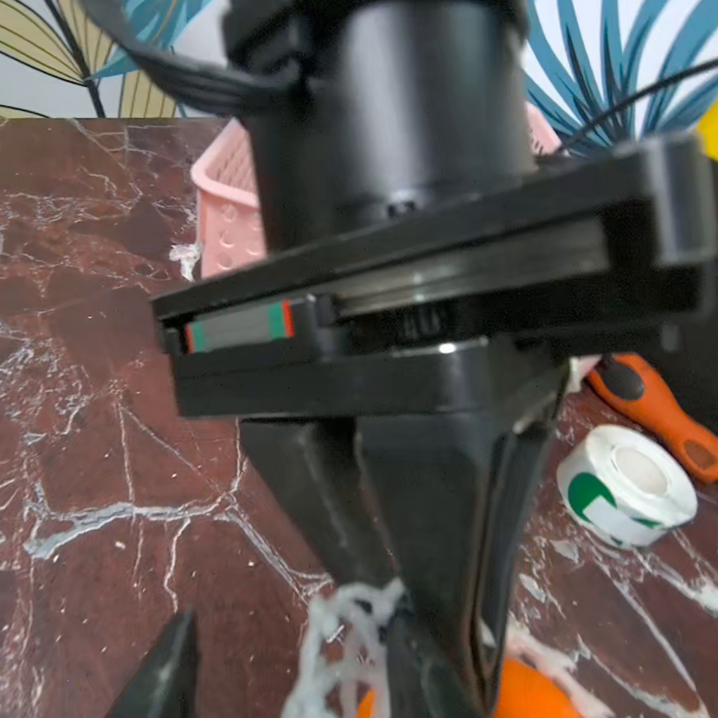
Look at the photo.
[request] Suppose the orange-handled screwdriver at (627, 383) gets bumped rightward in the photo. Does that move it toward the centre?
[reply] no
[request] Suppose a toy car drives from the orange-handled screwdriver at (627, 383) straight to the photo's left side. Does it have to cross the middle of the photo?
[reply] yes
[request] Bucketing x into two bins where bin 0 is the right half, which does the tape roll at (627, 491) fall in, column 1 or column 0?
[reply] column 0
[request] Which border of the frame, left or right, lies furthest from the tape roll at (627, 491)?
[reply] left
